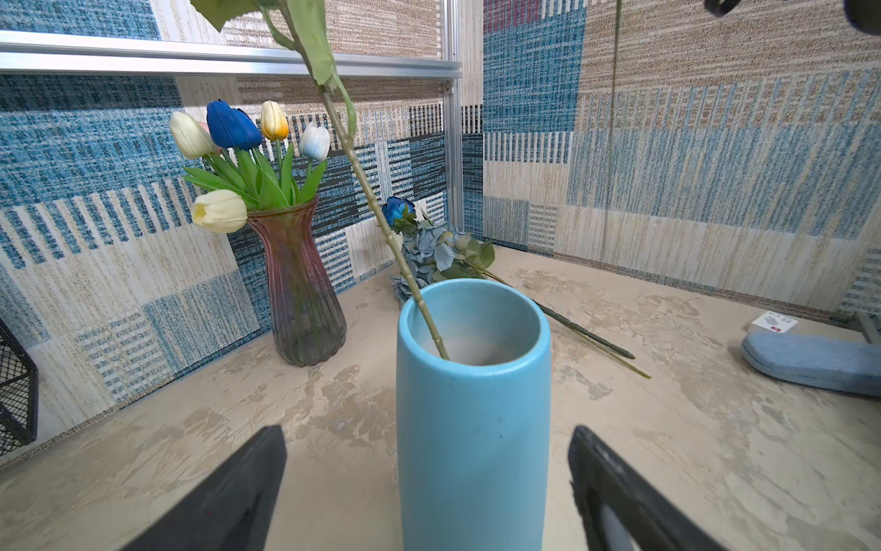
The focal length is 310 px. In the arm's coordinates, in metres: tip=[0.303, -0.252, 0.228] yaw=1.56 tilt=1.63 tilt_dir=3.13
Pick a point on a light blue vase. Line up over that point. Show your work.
Light blue vase: pixel (472, 402)
Spot straight below the gripper: below the image
Error right in the image ≈ 0.020 m
Error up in the image ≈ 0.023 m
Image right, in the arm's axes = (cos(yaw), sin(yaw)) = (cos(1.56), sin(1.56)) = (0.011, 1.000)
Image up, in the arm's axes = (-sin(yaw), cos(yaw)) = (-1.000, 0.011)
Move = error right * image right + error up * image up = 0.020 * (0.011, 1.000) + 0.023 * (-1.000, 0.011) = (-0.023, 0.020) m
New position = tip + move = (0.303, -0.252) + (-0.023, 0.020) = (0.280, -0.232) m
Length of the move = sqrt((-0.023)^2 + 0.020^2) = 0.030 m
Lined up before moving (within 0.02 m)? 0.030 >= 0.02, so no
